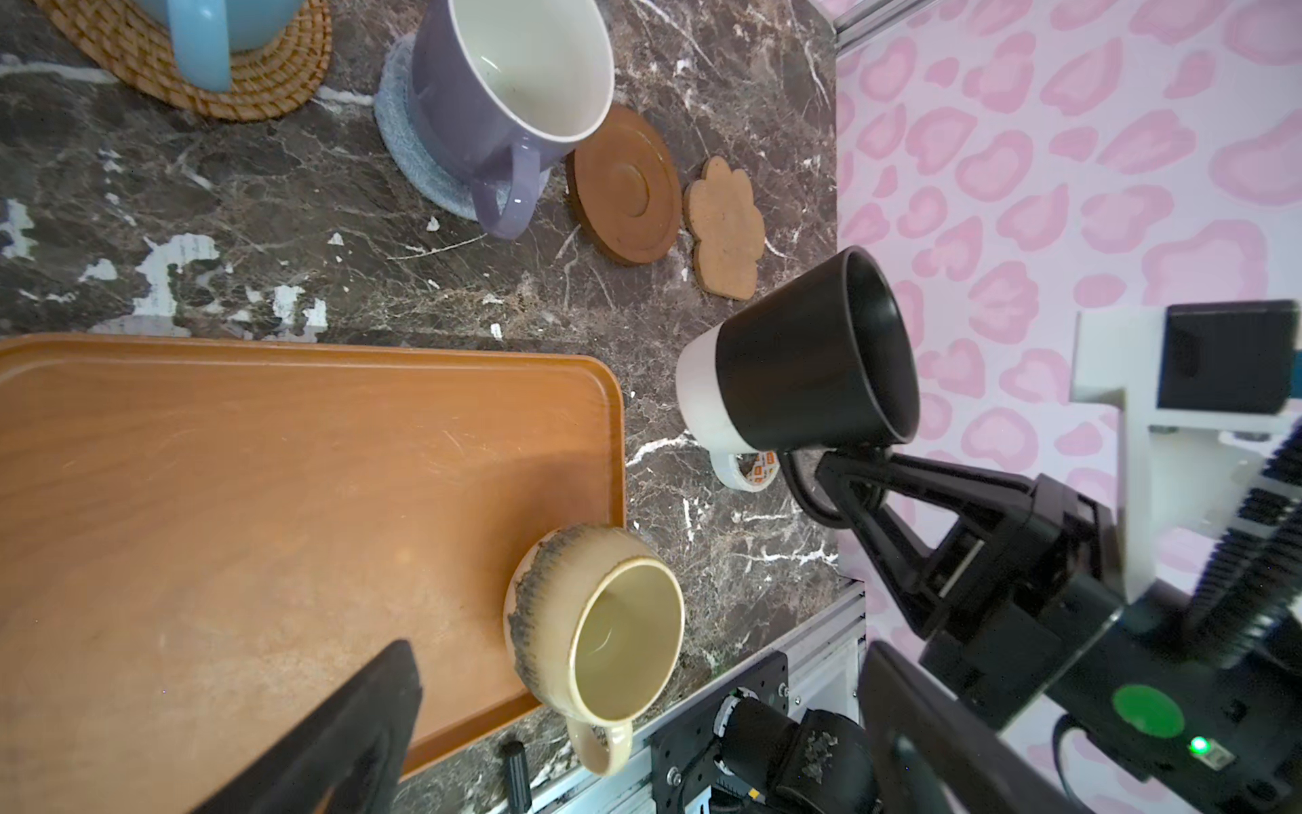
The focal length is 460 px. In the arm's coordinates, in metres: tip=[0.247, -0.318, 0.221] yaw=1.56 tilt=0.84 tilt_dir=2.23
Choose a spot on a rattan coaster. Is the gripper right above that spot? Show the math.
Rattan coaster: pixel (278, 74)
Going straight down, the gripper lands at: (375, 512)
Offset right in the image ≈ -0.045 m
Offset up in the image ≈ 0.205 m
Image right, in the arm's axes = (cos(yaw), sin(yaw)) = (cos(1.56), sin(1.56)) = (0.011, 1.000)
Image up, in the arm's axes = (-sin(yaw), cos(yaw)) = (-1.000, 0.011)
Move = offset right * image right + offset up * image up = -0.045 * (0.011, 1.000) + 0.205 * (-1.000, 0.011) = (-0.205, -0.043) m
New position = tip + move = (0.247, -0.318) + (-0.205, -0.043) = (0.042, -0.361) m
Length of the move = sqrt((-0.205)^2 + (-0.043)^2) = 0.209 m
Lined up (within 0.02 m)? 0.209 >= 0.02, so no
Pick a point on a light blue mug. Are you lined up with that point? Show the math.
Light blue mug: pixel (246, 29)
Going straight down, the gripper lands at: (375, 512)
Offset right in the image ≈ -0.058 m
Offset up in the image ≈ 0.201 m
Image right, in the arm's axes = (cos(yaw), sin(yaw)) = (cos(1.56), sin(1.56)) = (0.011, 1.000)
Image up, in the arm's axes = (-sin(yaw), cos(yaw)) = (-1.000, 0.011)
Move = offset right * image right + offset up * image up = -0.058 * (0.011, 1.000) + 0.201 * (-1.000, 0.011) = (-0.202, -0.056) m
New position = tip + move = (0.247, -0.318) + (-0.202, -0.056) = (0.045, -0.374) m
Length of the move = sqrt((-0.202)^2 + (-0.056)^2) = 0.210 m
Lined up (within 0.02 m)? 0.210 >= 0.02, so no
